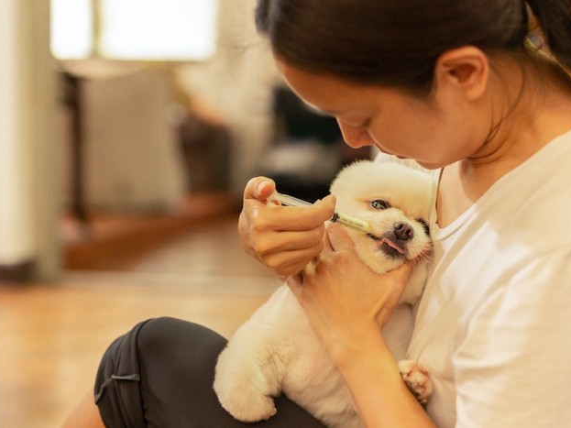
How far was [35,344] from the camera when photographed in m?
2.32

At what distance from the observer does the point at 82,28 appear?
5.57 m

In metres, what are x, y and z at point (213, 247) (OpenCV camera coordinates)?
(-0.38, 0.18, 4.18)

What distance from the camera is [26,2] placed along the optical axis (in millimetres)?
2935

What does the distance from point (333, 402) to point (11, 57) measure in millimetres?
2355

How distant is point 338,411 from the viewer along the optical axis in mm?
1005

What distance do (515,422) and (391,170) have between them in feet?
1.32

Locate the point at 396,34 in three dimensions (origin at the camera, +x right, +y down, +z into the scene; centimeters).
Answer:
(10, -16, 71)

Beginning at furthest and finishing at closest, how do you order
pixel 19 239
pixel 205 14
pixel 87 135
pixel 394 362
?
pixel 205 14 > pixel 87 135 > pixel 19 239 > pixel 394 362

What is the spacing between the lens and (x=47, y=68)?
304cm

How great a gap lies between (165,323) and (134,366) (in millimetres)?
82

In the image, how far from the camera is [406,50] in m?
0.72

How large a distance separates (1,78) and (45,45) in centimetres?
21

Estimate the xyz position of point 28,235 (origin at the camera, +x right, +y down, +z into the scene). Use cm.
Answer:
(-99, 8, 305)

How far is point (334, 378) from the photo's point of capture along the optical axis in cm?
98

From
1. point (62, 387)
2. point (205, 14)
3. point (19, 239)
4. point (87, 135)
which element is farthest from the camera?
point (205, 14)

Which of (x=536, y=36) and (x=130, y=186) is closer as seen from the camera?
(x=536, y=36)

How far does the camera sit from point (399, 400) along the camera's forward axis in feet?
2.77

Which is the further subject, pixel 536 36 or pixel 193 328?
pixel 193 328

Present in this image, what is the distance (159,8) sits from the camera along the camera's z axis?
6254mm

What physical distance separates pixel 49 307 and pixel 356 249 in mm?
1990

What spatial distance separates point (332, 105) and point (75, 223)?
3.97 metres

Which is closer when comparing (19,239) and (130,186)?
(19,239)
